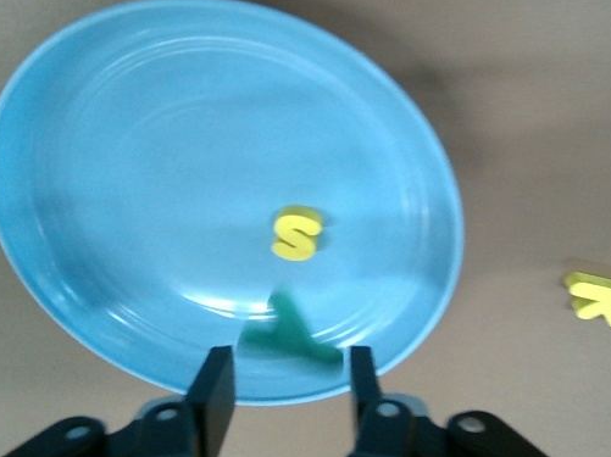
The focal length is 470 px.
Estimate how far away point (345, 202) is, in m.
0.20
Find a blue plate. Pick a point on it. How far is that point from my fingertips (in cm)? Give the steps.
Where the fingertips would meet: pixel (291, 371), depth ≈ 16.4 cm
Blue plate: pixel (153, 138), depth ≈ 19.5 cm
Ahead = object depth - fingertip depth = 19.5 - 16.4 = 3.1 cm
Right of the fingertips ≈ -5.9 cm
Down from the fingertips ≈ -8.5 cm
Distance = √(ahead² + right² + down²) = √(3.1² + (-5.9)² + (-8.5)²) = 10.8 cm
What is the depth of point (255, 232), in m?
0.21
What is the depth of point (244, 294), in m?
0.23
